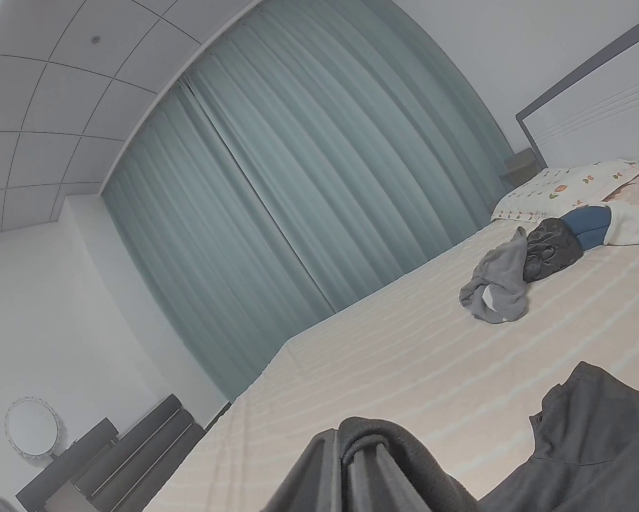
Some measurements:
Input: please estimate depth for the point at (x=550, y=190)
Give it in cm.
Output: 71.6 cm
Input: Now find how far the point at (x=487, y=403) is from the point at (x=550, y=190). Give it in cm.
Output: 88.7 cm
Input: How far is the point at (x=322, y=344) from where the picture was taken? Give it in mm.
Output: 1105 mm
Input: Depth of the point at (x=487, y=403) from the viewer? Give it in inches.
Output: 11.2 in
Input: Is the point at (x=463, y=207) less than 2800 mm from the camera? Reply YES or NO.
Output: YES
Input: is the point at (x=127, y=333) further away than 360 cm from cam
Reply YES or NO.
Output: NO
